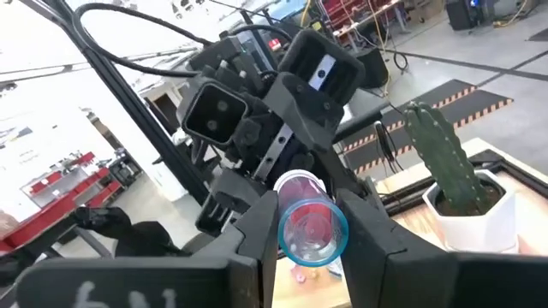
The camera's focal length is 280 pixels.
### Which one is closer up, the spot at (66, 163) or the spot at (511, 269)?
the spot at (511, 269)

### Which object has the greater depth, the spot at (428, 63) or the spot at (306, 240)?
the spot at (428, 63)

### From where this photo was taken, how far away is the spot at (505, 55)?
3.03m

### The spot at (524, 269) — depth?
0.03m

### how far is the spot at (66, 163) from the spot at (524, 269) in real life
5.68m

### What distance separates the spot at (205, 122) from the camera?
0.23m

